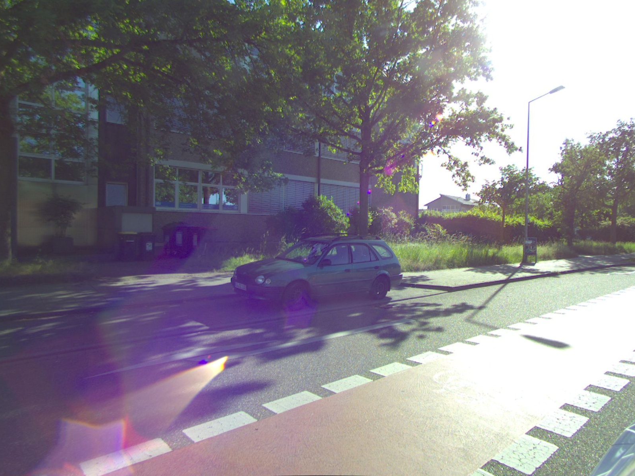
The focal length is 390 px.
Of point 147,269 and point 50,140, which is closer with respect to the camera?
point 147,269

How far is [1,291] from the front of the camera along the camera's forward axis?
25.9 ft

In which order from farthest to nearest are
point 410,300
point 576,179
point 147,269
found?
point 576,179 → point 147,269 → point 410,300

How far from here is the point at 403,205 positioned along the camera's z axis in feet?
101

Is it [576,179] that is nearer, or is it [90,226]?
[90,226]

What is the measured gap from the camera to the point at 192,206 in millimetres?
20260

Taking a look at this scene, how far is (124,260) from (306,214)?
7.60 meters

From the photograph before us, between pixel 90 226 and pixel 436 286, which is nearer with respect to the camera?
pixel 436 286

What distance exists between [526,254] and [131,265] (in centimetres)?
1912

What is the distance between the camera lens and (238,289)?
8.14m

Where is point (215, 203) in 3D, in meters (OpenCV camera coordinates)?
(-5.46, -1.78, 21.09)

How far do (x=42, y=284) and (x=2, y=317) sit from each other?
256 cm

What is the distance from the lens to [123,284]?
9.22m

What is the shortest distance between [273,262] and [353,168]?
2023cm

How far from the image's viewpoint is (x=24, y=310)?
6.64m

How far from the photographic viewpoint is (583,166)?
30739 mm

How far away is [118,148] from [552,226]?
1373 inches

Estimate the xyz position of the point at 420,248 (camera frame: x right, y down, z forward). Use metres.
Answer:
(4.26, 0.43, 16.24)

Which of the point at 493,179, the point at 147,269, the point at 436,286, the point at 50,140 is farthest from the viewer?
the point at 493,179

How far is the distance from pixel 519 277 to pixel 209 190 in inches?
751

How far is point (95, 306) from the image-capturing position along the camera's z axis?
7.19 meters

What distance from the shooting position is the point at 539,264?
59.2 feet

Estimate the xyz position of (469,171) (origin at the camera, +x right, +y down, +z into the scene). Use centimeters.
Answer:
(720, -303, 1846)
